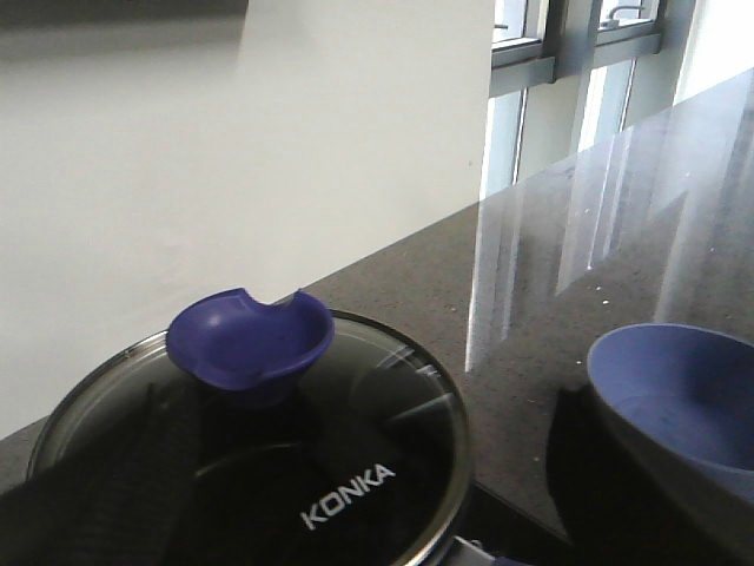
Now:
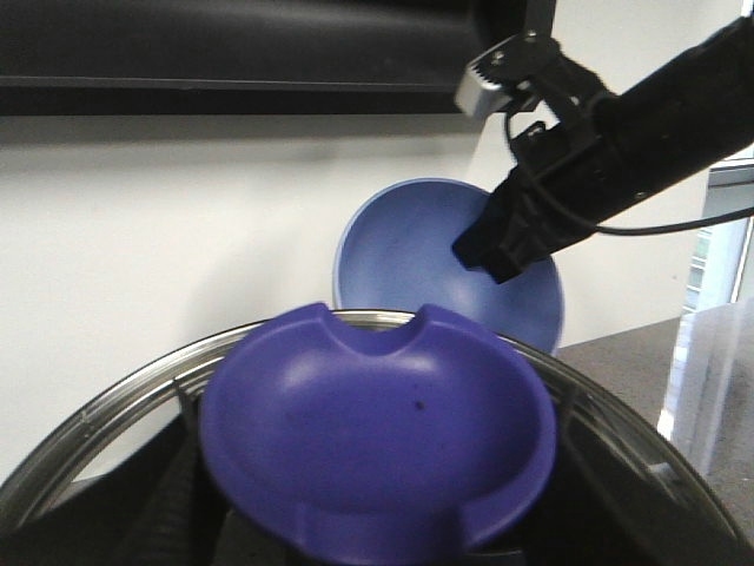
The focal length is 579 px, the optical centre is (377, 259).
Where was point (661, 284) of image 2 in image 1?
[460, 171]
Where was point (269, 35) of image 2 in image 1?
out of view
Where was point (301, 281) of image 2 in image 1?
[29, 231]
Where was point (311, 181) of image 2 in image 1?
[10, 88]
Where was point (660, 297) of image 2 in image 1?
[460, 184]
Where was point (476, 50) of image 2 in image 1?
out of view
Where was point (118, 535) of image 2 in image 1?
on the gripper
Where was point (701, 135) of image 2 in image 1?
moved
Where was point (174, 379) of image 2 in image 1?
moved
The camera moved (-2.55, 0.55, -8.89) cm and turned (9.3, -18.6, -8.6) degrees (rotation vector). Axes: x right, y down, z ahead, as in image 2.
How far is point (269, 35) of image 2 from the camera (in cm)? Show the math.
Match in image 1: out of view, so can't triangulate
Depth ≈ 42.3 cm
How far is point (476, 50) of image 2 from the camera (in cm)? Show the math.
Match in image 1: out of view, so can't triangulate
Depth ≈ 50.9 cm
